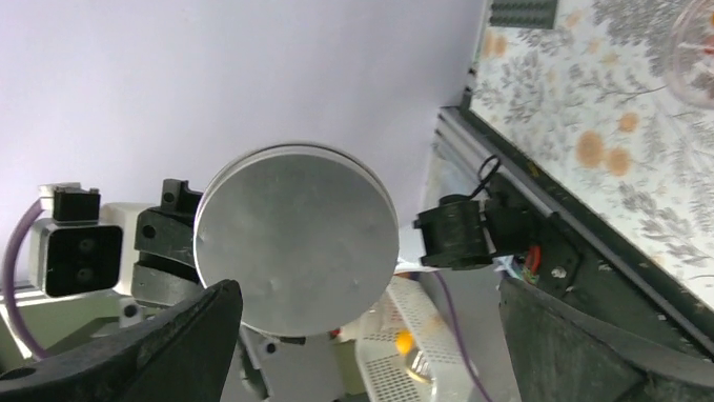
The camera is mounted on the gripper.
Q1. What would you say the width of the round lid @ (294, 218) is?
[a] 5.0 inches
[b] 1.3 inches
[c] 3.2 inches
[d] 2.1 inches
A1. c

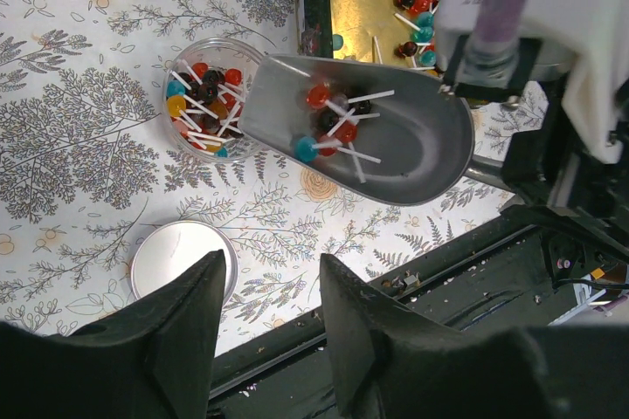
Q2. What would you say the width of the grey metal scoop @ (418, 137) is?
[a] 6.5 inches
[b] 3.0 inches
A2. b

